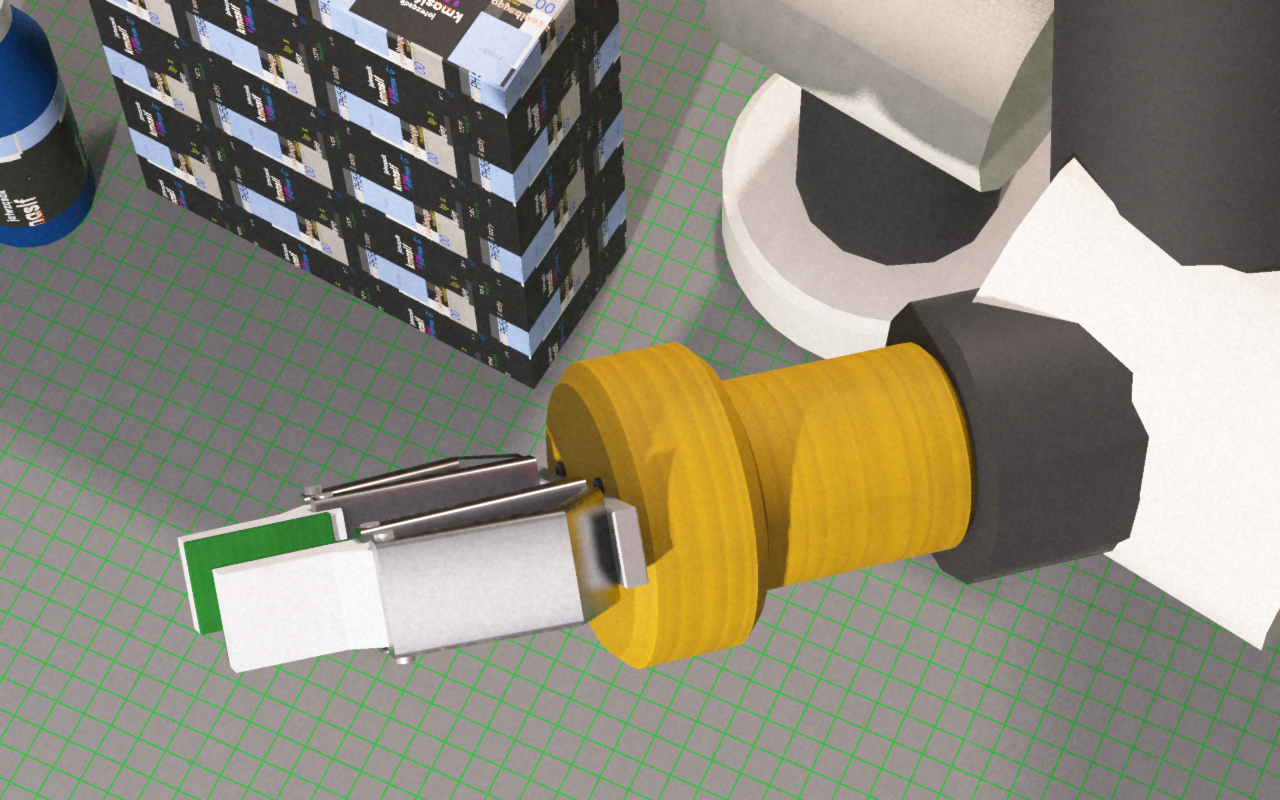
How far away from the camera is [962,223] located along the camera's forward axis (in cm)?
106.0

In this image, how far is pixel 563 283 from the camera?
106.4 centimetres

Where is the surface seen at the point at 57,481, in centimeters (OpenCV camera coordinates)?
(-20.3, 2.8, 108.1)

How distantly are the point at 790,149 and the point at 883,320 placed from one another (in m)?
0.075

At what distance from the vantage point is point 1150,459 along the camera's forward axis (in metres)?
0.763

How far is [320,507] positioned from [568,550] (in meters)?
0.090

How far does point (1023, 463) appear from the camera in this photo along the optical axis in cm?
75.3

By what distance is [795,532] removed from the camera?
2.459ft

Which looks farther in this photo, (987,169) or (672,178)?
(672,178)

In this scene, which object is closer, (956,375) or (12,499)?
(956,375)

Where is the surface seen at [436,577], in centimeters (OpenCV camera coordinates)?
(-4.6, 4.0, 69.9)

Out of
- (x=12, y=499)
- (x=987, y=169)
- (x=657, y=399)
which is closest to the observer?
(x=657, y=399)

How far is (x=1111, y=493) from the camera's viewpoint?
2.508 feet

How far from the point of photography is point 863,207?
104.5 centimetres

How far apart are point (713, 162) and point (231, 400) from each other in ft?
0.643

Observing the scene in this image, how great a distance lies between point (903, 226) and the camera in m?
1.050

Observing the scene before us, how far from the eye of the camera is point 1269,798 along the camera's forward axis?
1024 mm

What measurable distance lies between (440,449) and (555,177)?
0.130m

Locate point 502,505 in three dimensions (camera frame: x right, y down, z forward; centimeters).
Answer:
(-3.2, 2.5, 72.4)

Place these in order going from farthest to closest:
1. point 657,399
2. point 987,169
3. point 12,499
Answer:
point 12,499 > point 987,169 > point 657,399

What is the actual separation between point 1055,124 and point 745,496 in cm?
14.2

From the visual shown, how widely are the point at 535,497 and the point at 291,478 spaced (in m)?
0.366

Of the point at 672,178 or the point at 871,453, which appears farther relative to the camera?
the point at 672,178
